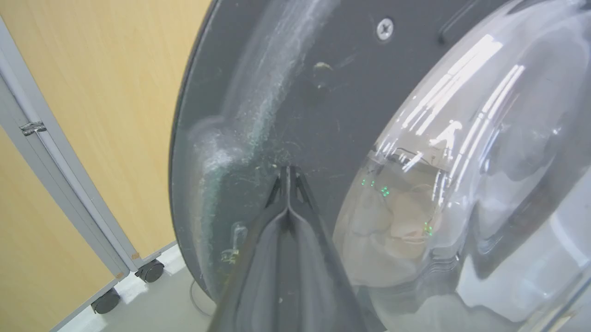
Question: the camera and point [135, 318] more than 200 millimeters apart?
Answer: Yes

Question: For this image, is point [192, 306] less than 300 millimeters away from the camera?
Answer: No

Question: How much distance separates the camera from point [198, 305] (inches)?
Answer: 24.5 inches

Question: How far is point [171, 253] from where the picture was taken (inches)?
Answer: 30.9 inches

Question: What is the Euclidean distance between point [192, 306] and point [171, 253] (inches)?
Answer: 9.1 inches

